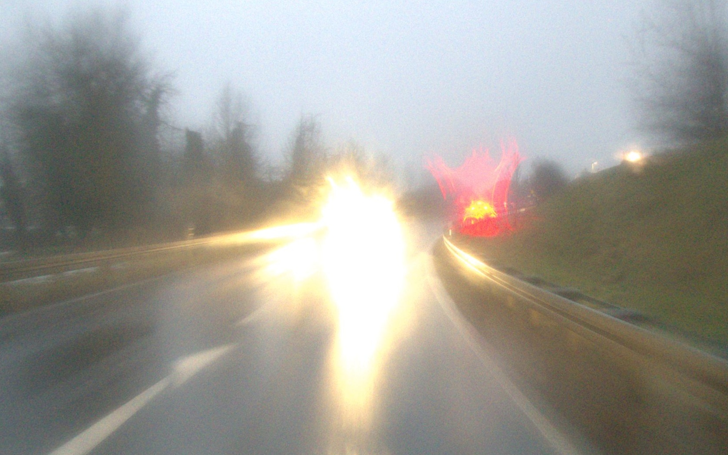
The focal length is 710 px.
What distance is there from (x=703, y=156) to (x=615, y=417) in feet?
53.3

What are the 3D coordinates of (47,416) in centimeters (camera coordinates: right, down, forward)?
(-240, 136, 538)

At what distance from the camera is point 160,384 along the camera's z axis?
21.2 feet

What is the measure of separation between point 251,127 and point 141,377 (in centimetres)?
3246

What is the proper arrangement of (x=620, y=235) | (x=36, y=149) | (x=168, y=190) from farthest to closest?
(x=168, y=190) > (x=36, y=149) > (x=620, y=235)

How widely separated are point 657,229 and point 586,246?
12.7 feet

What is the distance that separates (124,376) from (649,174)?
20.5 m

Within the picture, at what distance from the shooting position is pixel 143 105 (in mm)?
23320

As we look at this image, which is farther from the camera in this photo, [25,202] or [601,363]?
[25,202]

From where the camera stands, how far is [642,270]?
1482 cm

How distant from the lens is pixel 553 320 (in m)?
11.2

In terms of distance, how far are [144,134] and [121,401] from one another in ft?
63.1

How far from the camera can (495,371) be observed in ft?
25.0

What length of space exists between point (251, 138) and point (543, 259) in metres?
20.0

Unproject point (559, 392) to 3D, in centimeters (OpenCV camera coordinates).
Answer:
(189, 153, 684)

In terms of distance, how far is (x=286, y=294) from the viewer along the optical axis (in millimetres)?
14225

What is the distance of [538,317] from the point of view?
34.1 feet

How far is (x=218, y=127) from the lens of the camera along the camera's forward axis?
1479 inches

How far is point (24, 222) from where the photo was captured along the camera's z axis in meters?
42.8

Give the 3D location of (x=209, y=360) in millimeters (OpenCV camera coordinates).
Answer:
(-1684, 1383, 7729)

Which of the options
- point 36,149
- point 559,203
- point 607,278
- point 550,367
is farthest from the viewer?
point 36,149

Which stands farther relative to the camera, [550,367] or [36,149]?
[36,149]

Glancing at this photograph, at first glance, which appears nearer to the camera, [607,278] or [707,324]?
[707,324]
